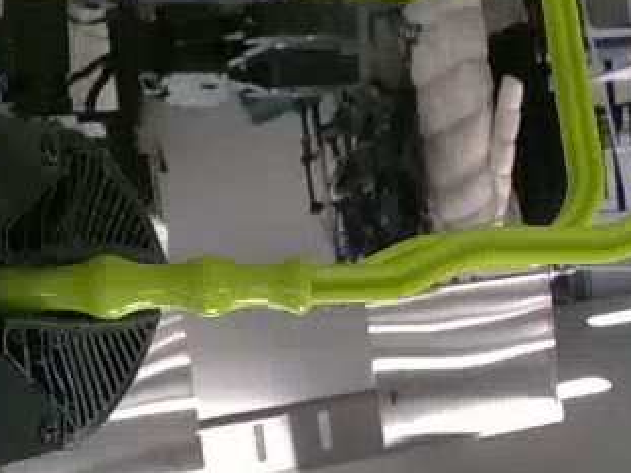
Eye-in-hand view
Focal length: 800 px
Query: Give the depth of pixel (214, 370) relative to the camera.
[1] 6.2 meters
[2] 4.2 meters
Result: [2]
Query: Can you tell how far pixel (475, 281) is from the camera?
[1] 1.9 meters
[2] 4.1 meters
Result: [2]
Query: Pixel (293, 242) and pixel (376, 236): which is further from the camera?
[1] pixel (376, 236)
[2] pixel (293, 242)
Result: [2]
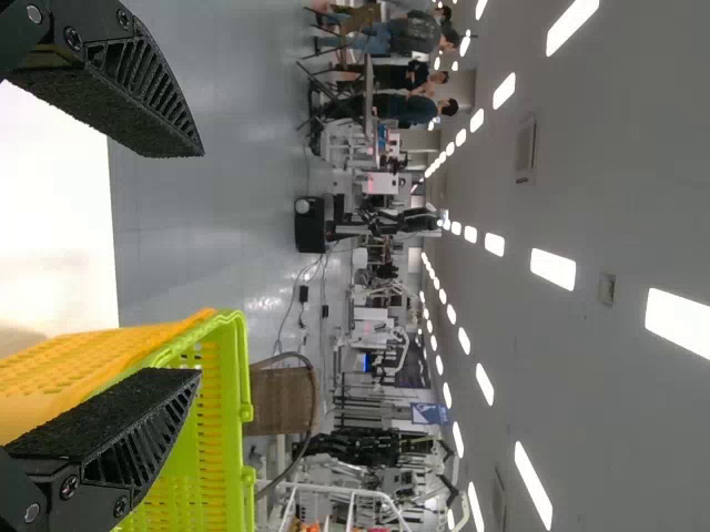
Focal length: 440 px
Query: Give the depth of pixel (291, 422) relative to the camera.
[1] 1.0 meters
[2] 2.0 meters
Result: [2]
Query: Can you tell how far pixel (671, 341) is from the camera?
[1] 1.2 meters
[2] 2.6 meters
[3] 0.6 meters
[4] 0.3 meters
Result: [2]
Query: Pixel (516, 399) and pixel (335, 163): which is further from the camera?
[1] pixel (335, 163)
[2] pixel (516, 399)
Result: [1]
